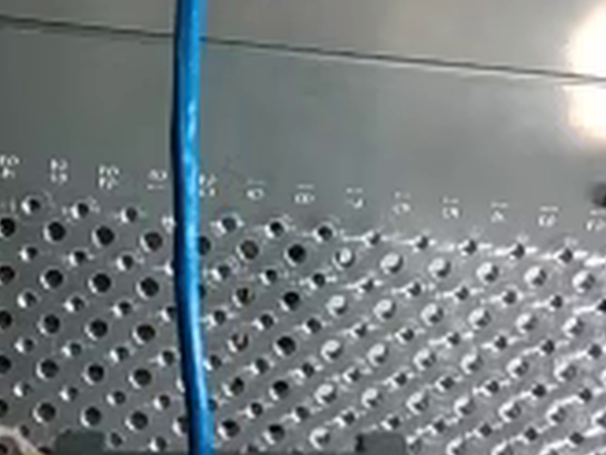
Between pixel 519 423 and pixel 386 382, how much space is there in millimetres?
61

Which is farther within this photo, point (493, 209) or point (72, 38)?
point (493, 209)

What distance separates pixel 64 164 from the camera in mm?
444

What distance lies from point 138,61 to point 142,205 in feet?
0.19

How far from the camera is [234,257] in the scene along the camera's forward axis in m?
0.46

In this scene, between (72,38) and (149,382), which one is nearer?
(72,38)

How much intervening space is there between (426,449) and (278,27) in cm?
19.0

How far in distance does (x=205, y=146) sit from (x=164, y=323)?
76 mm

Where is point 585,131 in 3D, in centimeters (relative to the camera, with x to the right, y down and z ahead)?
(11.2, -3.7, 45.8)

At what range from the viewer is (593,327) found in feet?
1.56

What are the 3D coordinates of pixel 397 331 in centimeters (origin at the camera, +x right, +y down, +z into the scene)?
(4.0, 4.4, 47.1)

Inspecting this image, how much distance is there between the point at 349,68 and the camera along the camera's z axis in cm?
44.5

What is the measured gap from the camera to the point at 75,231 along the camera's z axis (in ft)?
1.48

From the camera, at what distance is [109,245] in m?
0.45

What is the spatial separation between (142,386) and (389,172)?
0.14 meters

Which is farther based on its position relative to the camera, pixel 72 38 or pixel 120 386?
pixel 120 386

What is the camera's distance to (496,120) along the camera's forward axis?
1.490 feet

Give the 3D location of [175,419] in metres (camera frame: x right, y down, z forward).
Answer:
(-0.055, 0.083, 0.472)

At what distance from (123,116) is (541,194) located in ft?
0.56

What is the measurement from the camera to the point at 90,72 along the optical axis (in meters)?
0.44

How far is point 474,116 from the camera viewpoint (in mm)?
453
